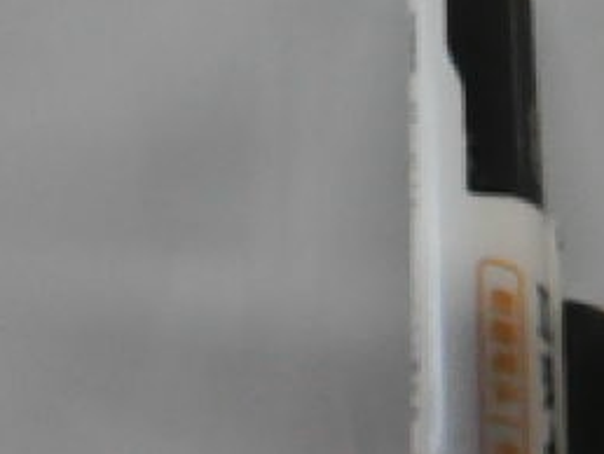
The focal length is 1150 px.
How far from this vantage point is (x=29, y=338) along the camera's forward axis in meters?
0.216

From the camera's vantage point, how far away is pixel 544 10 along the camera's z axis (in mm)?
158

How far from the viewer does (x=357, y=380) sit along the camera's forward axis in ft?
0.658

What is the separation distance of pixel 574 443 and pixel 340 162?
7.0cm

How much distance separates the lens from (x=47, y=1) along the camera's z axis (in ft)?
0.591

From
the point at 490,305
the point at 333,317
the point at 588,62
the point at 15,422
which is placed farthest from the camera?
the point at 15,422

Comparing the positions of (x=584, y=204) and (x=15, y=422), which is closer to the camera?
(x=584, y=204)

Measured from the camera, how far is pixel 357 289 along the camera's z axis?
0.190 metres

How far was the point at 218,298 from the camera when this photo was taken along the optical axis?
0.199 metres

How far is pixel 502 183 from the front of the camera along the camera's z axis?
11.2 cm

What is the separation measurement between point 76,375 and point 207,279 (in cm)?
3.7

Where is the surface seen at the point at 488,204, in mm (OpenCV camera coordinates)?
(18, -2, 111)

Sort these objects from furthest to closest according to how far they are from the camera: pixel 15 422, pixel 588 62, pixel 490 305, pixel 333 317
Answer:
pixel 15 422 → pixel 333 317 → pixel 588 62 → pixel 490 305

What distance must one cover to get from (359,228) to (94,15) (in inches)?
1.95

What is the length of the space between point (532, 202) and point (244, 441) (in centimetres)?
11.6

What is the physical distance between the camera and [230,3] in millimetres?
172

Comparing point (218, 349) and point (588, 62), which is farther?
point (218, 349)

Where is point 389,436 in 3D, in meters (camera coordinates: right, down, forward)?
(0.015, 0.038, 0.205)

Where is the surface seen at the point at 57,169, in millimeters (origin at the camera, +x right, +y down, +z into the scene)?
(-39, -9, 195)

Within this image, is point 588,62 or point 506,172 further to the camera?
point 588,62

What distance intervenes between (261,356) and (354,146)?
4.6 centimetres

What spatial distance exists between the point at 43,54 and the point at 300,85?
4.0 centimetres

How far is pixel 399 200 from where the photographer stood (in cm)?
18.0
